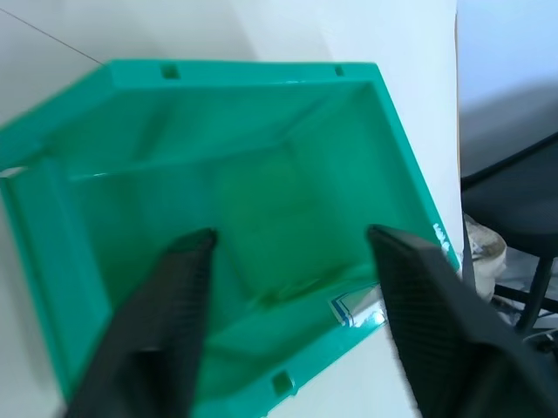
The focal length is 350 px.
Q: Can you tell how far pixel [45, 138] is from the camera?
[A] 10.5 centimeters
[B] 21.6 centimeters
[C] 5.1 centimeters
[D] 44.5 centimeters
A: A
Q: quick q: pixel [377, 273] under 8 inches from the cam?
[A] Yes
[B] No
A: A
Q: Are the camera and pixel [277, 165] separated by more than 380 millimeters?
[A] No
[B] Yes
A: A
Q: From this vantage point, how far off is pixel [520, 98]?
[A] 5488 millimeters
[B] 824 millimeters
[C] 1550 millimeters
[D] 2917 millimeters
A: B
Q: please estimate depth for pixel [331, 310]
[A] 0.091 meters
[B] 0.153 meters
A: B
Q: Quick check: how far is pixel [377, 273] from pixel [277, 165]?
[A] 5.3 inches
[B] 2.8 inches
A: A
